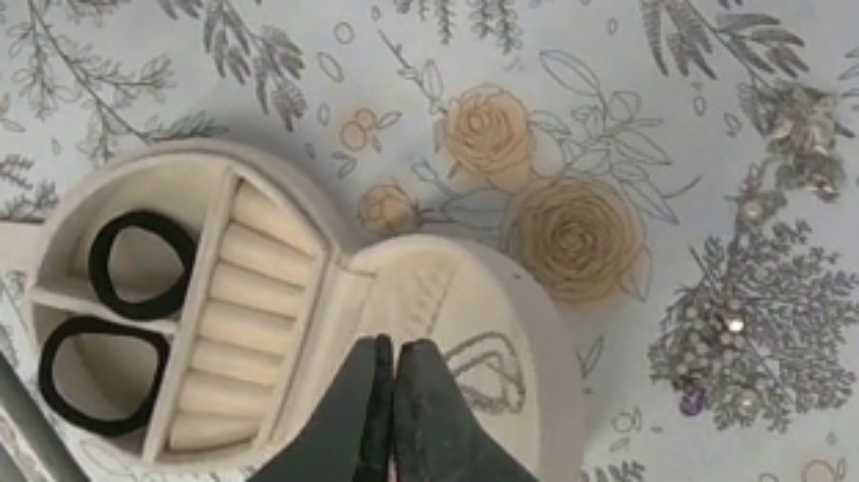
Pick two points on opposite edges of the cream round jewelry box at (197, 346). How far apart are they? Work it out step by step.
Real span: about 9.8 cm
Endpoints: (189, 466), (213, 142)
Span in the image = sqrt((213 - 189)^2 + (466 - 142)^2) = 325 px
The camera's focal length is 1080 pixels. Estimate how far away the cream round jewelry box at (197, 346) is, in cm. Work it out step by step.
Distance = focal length * real span / span in the image = 1080 * 9.8 / 325 = 32.6 cm
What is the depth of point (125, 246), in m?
0.333
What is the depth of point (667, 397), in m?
0.321
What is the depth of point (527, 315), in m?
0.268
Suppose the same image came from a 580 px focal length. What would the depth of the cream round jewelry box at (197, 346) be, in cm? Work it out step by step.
Distance = focal length * real span / span in the image = 580 * 9.8 / 325 = 17.5 cm
